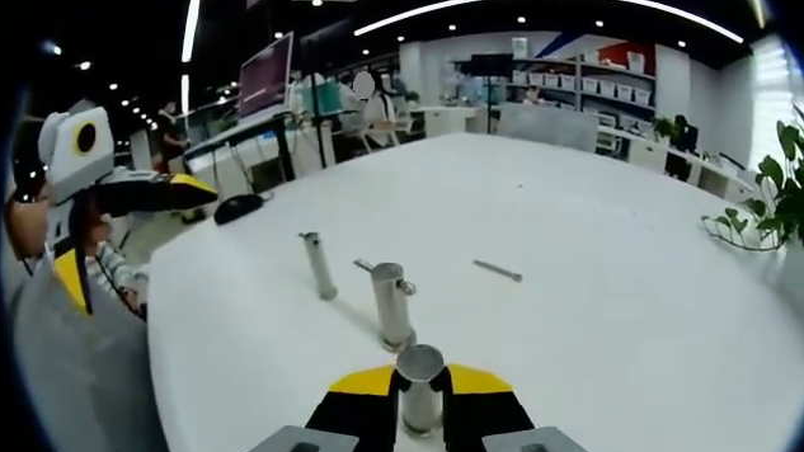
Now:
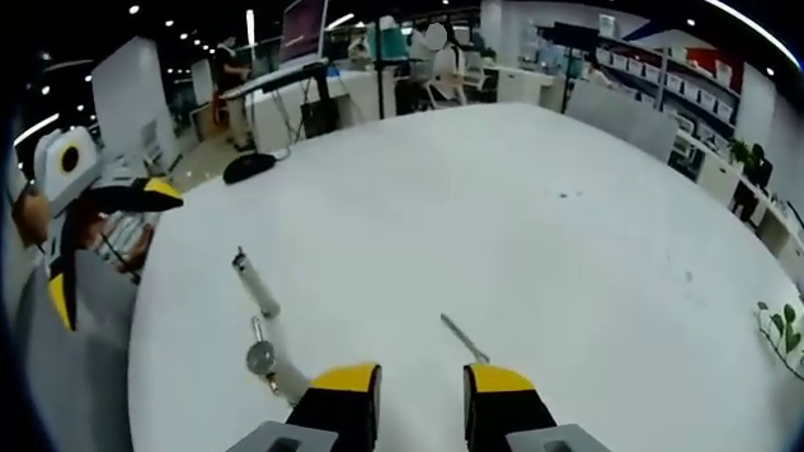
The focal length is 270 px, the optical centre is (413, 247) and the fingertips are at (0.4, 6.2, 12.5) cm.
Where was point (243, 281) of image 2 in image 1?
[310, 260]
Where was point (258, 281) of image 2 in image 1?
[323, 259]
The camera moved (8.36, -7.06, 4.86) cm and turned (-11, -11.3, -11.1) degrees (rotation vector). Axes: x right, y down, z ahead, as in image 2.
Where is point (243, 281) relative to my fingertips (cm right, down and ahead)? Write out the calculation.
In image 1: (310, 260)
Lens distortion: too large to triangulate
Depth by eye ≈ 16.9 cm
Right of the camera ≈ -12.6 cm
Down from the camera ≈ 2.5 cm
Offset = (right, down, depth) - fingertips = (-12.6, 2.5, 16.9) - (0.4, 6.2, 12.5) = (-13.0, -3.7, 4.4) cm
If I closed now, would that point be between the fingertips? no
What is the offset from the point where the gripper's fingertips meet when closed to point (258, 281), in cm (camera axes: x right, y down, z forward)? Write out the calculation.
In image 1: (323, 259)
Lens distortion: too large to triangulate
Depth by eye ≈ 17.8 cm
Right of the camera ≈ -11.7 cm
Down from the camera ≈ 2.5 cm
Offset = (right, down, depth) - fingertips = (-11.7, 2.5, 17.8) - (0.4, 6.2, 12.5) = (-12.1, -3.7, 5.3) cm
If I closed now, would that point be between the fingertips? no
